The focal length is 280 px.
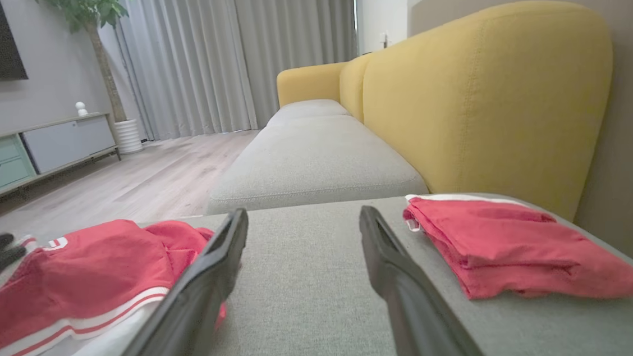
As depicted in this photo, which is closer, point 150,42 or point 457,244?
point 457,244

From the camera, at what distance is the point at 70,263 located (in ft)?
0.69

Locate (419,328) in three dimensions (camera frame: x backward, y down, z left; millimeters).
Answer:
(-63, 35, -24)

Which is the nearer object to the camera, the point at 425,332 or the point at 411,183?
the point at 425,332

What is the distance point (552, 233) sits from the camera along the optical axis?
0.29m

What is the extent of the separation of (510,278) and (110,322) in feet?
1.10

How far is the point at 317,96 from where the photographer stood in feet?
9.30

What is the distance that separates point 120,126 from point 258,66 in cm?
178.1

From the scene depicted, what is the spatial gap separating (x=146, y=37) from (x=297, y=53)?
1925 mm

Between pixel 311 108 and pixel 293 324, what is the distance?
1.97 meters

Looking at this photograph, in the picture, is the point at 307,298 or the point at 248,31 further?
the point at 248,31

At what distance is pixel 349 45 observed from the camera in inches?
139.57

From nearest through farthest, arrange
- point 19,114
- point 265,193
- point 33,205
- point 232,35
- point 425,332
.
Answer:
point 425,332 < point 265,193 < point 33,205 < point 19,114 < point 232,35

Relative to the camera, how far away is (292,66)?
358.9cm

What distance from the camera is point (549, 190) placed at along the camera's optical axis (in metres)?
0.60

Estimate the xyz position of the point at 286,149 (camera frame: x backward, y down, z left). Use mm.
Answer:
(-904, -94, 99)

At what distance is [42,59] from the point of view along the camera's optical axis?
235.1cm

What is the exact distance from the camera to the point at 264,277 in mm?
289

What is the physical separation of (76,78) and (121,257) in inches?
140.54

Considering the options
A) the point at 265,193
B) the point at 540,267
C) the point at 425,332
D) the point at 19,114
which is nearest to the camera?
the point at 425,332

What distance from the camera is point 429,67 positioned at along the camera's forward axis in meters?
0.70

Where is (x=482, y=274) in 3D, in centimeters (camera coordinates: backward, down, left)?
(-25.0, 8.7, -14.9)

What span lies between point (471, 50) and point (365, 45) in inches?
107.81
